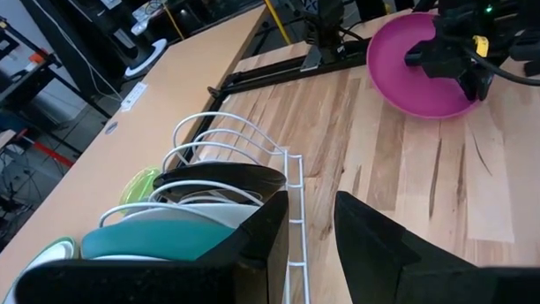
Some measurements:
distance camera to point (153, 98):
128 cm
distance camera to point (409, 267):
5 cm
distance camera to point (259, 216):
8 cm
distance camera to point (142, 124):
115 cm
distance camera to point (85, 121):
357 cm
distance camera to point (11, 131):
239 cm
